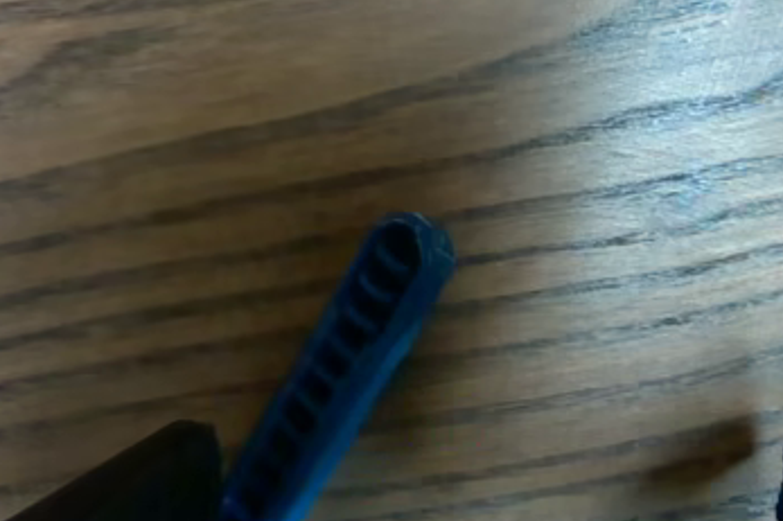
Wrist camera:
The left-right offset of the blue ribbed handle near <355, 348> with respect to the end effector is 0.7 in left.
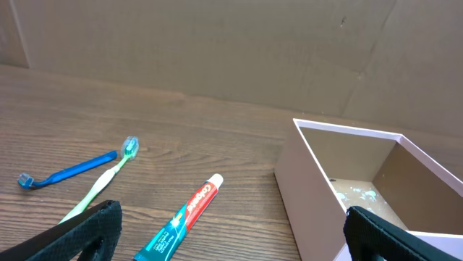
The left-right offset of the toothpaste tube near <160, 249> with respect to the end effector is 2.9 in left.
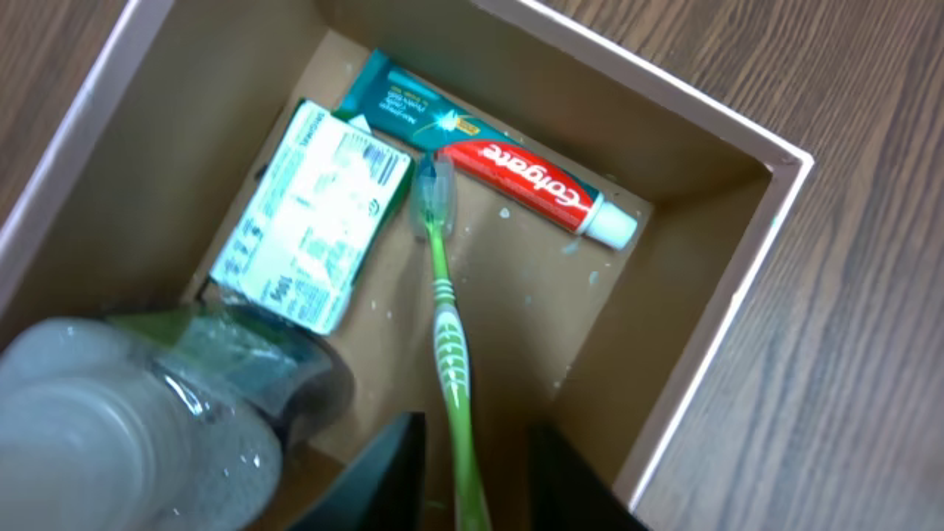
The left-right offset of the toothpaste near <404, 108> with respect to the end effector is 1.2 in left.
